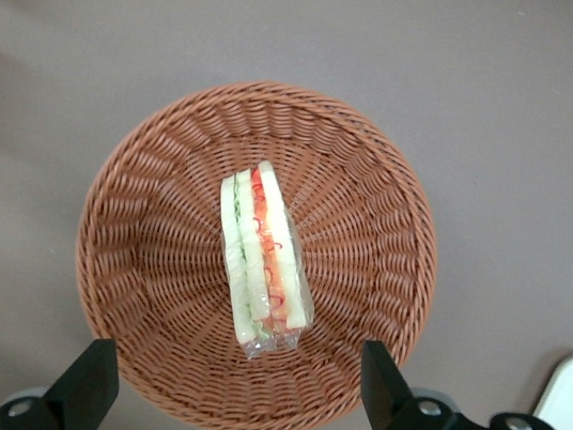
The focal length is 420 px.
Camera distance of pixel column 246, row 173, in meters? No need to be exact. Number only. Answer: 0.34
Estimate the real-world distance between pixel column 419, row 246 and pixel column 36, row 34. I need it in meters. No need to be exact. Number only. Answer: 0.38
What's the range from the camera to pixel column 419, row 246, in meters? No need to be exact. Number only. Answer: 0.33
